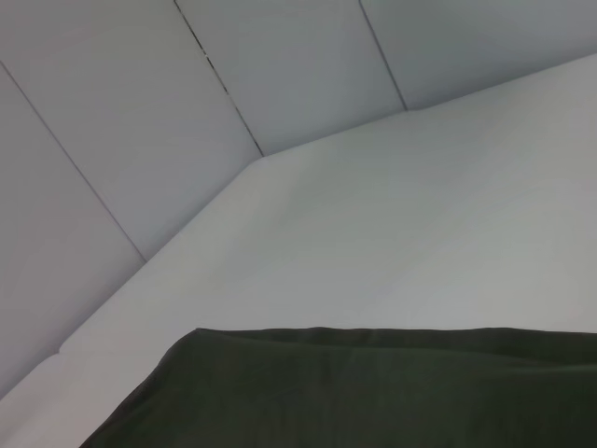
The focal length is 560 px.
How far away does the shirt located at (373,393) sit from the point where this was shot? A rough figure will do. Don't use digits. seventeen inches
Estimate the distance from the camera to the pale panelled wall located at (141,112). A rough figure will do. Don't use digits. forty-one inches
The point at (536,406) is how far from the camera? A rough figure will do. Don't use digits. fourteen inches
